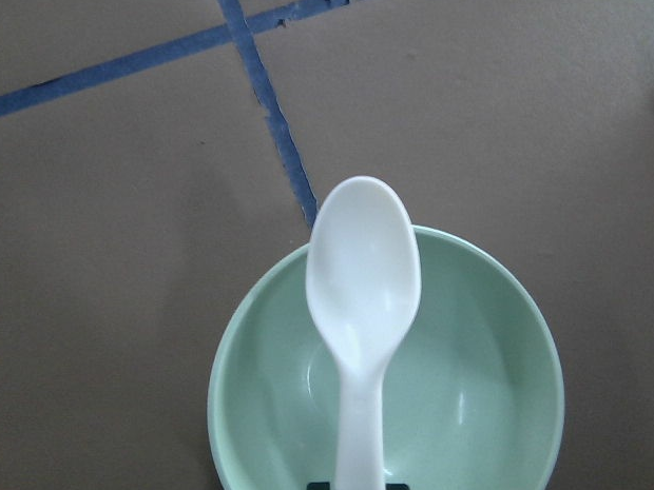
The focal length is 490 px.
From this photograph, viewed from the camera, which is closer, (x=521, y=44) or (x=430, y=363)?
(x=430, y=363)

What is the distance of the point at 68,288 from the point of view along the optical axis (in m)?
0.223

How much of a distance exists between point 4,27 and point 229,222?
5.54 inches

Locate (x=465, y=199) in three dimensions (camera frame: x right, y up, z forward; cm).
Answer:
(7.1, 2.3, 25.0)

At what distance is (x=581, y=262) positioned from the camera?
0.255m

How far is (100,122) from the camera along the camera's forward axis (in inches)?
9.15

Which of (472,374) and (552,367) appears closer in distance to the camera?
(552,367)

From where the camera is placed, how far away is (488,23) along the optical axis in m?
0.262

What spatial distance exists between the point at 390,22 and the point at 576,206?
0.136 metres

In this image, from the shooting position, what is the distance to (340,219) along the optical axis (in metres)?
0.174

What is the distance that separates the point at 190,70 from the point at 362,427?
18.6cm

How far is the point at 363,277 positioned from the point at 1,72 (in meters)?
0.199

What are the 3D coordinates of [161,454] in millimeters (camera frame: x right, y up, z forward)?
(-75, -95, 221)

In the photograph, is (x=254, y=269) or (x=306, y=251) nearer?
(x=306, y=251)

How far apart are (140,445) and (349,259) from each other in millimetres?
136

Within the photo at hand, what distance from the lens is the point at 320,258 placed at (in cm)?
16.9

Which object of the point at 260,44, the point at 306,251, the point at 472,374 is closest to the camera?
the point at 306,251

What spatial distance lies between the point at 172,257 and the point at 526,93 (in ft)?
0.657

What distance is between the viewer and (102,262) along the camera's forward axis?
0.226 meters

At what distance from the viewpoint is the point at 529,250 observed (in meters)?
0.252

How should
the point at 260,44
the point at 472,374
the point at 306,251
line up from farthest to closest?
the point at 260,44 > the point at 472,374 > the point at 306,251

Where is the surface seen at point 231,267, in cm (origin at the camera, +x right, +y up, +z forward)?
(-4.5, -1.1, 23.3)

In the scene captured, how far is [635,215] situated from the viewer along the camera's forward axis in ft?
0.857
